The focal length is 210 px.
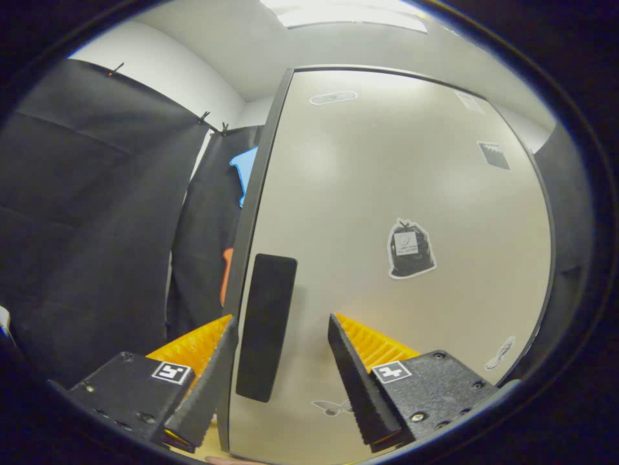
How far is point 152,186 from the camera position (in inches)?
18.21

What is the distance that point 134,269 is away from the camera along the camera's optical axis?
0.422 metres

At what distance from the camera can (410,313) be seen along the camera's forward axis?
12.4 cm

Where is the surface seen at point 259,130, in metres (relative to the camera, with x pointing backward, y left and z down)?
(-0.627, 0.162, -0.406)

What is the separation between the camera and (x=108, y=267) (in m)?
0.350

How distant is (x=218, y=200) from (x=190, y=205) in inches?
3.49

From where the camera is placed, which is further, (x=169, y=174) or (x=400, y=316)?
(x=169, y=174)

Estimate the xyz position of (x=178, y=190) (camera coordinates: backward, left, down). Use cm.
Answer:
(-51.6, 38.8, -14.9)

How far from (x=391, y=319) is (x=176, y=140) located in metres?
0.730

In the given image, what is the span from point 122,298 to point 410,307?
2.169 ft

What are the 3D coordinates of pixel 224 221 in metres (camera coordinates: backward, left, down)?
(-0.524, 0.228, -0.036)

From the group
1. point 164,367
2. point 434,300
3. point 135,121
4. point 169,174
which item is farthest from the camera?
point 169,174

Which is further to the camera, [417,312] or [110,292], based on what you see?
[110,292]

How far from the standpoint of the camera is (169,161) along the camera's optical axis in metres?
0.496

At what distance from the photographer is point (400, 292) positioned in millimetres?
130

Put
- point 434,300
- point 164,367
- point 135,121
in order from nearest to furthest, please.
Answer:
point 164,367 → point 434,300 → point 135,121

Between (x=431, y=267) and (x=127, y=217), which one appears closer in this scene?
(x=431, y=267)

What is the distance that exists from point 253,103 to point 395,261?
1.530 metres

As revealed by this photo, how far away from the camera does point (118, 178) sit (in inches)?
14.22

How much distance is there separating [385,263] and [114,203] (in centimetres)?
63.2

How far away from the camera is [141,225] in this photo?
43.8 centimetres

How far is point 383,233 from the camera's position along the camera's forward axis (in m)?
0.143

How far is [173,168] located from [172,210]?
16.0 cm
